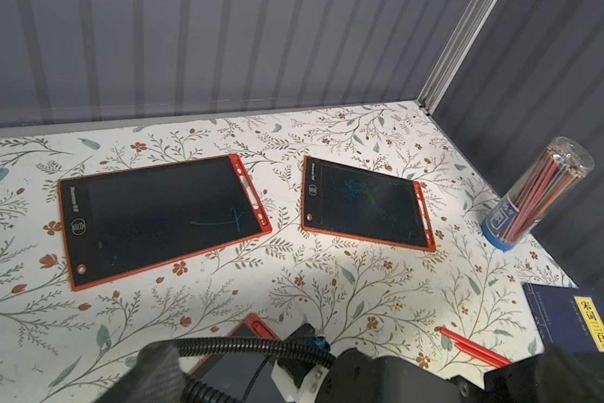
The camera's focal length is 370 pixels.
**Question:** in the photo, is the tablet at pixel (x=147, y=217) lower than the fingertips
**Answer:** no

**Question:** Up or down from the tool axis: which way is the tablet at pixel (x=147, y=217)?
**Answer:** down

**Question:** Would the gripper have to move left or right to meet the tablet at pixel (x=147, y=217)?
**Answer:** left

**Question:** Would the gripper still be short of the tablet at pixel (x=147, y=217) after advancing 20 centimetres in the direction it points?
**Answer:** yes

